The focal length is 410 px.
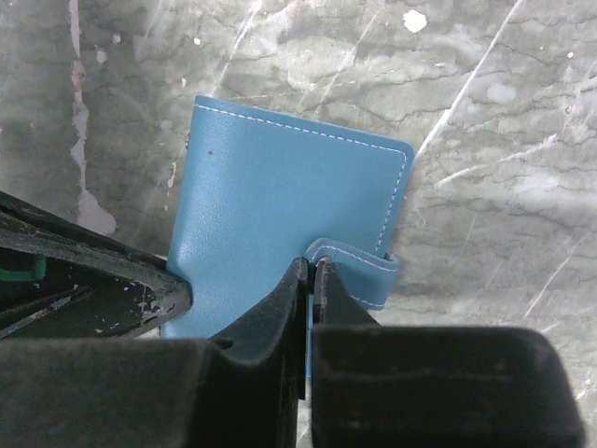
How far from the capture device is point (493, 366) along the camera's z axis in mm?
32

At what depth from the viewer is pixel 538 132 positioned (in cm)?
14.0

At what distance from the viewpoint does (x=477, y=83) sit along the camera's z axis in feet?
0.452

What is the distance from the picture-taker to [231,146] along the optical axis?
0.138 m

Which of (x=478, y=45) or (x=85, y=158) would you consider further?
(x=85, y=158)

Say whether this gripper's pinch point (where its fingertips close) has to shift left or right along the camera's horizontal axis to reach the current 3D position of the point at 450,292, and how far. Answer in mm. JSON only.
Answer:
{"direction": "right", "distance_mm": 57}

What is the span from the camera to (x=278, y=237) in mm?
148

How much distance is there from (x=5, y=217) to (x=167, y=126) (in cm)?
6.3

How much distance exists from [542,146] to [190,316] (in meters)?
0.146

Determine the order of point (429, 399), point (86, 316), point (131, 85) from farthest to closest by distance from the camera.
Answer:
1. point (131, 85)
2. point (86, 316)
3. point (429, 399)

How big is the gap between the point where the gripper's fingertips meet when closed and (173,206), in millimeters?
65

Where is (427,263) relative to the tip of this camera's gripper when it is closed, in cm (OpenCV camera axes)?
(4.6, -0.2, 1.3)

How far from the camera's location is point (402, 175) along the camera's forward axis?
142 mm

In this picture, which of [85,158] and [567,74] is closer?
[567,74]

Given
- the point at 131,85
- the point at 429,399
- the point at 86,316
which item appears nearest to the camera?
the point at 429,399

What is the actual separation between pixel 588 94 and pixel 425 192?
6.6 centimetres

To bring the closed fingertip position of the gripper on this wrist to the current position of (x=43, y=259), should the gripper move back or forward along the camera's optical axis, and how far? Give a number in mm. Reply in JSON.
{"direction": "back", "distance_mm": 34}

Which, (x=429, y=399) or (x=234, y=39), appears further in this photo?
(x=234, y=39)

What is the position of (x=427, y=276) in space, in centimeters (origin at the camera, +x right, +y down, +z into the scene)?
(5.4, 2.2, 16.4)

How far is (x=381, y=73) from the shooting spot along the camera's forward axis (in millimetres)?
141

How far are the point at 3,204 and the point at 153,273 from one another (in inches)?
1.77

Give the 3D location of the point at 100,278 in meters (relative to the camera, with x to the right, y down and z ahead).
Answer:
(-0.059, 0.016, 0.127)

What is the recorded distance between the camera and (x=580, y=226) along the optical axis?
0.149m

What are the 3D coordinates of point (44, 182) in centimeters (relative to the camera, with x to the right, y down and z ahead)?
(-10.1, -1.7, 17.0)

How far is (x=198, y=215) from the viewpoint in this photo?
0.145 metres

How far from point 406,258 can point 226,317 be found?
0.075 metres
